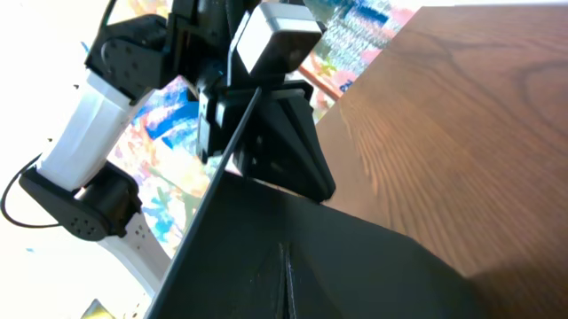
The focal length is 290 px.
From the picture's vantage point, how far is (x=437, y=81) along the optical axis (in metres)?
0.515

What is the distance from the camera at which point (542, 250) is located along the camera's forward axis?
23.9cm

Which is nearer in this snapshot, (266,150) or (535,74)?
(266,150)

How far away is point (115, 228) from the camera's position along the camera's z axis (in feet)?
1.330

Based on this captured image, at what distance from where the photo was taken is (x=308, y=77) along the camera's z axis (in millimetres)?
1160

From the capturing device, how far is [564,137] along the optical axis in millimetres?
277

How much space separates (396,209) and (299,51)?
0.308m

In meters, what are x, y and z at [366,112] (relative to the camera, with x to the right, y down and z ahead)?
(0.205, -0.108, 0.687)

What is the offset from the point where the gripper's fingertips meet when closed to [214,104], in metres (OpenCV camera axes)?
(-0.047, -0.073, 0.108)

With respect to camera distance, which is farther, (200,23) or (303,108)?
(200,23)

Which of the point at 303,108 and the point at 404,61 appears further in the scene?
the point at 404,61

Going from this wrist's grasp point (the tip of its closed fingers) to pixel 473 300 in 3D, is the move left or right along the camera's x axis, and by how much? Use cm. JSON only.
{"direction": "right", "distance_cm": 16.7}

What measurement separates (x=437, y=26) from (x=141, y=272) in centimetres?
77.7

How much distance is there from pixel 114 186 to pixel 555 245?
499 mm

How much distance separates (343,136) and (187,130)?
2.693ft

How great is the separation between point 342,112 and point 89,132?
25.77 inches

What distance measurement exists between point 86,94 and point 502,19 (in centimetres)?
60.6

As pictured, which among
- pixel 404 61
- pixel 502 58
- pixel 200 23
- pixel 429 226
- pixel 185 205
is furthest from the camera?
pixel 185 205

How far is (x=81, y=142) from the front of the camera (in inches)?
12.61

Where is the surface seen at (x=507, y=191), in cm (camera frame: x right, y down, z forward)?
(23.2, 3.5, 29.2)

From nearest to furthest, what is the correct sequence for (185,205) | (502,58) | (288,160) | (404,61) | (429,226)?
(288,160)
(429,226)
(502,58)
(404,61)
(185,205)

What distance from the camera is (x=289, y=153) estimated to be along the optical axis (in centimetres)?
20.0

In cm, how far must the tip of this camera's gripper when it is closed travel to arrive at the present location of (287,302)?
3.3

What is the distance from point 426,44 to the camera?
634 millimetres

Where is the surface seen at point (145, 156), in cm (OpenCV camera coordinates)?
(-65.0, -0.8, 138.0)

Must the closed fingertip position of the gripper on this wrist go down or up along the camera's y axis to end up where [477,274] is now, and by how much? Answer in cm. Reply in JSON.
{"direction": "down", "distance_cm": 7.6}

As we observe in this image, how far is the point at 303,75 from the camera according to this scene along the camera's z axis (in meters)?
1.160
